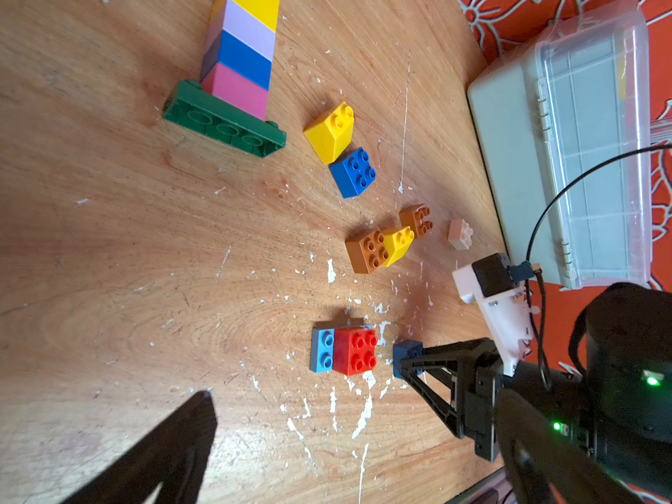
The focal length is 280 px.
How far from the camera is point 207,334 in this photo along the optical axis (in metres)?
0.183

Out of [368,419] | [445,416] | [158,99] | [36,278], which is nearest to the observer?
[36,278]

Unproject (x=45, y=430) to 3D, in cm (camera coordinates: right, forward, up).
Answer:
(-13.0, 13.6, -7.5)

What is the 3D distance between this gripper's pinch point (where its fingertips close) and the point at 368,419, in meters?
0.216

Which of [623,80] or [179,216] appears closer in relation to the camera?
[179,216]

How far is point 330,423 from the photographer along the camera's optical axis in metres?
0.249

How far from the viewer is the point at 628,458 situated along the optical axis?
0.166 m

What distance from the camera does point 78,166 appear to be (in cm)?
14.5

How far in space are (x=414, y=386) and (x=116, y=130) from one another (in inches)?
12.10

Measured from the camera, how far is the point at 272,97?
21.8cm

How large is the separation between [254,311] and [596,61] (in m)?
0.486

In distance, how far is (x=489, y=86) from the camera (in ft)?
1.388

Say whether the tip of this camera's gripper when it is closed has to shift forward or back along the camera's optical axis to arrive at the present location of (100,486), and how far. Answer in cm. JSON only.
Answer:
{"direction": "back", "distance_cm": 3.1}

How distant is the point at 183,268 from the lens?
175mm

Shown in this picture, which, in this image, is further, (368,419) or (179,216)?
(368,419)

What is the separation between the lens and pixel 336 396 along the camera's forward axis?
0.254 metres

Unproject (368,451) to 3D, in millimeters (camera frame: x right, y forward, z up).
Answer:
(33, 281, -183)

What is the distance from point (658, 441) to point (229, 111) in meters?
0.311

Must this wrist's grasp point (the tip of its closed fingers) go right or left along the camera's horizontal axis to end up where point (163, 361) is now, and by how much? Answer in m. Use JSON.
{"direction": "left", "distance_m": 0.103}

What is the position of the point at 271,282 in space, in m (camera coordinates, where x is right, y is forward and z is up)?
(-0.047, 0.214, -0.021)

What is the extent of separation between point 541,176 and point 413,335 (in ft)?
1.099

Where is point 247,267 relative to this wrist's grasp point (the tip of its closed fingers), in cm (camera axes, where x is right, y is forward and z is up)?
(-6.7, 10.5, 3.8)

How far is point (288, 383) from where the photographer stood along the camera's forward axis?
22.2cm

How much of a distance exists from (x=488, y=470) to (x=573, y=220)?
0.428 m

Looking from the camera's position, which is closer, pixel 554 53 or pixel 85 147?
pixel 85 147

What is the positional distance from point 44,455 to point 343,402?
7.48 inches

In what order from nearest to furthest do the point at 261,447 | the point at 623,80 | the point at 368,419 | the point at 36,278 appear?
the point at 36,278 → the point at 261,447 → the point at 368,419 → the point at 623,80
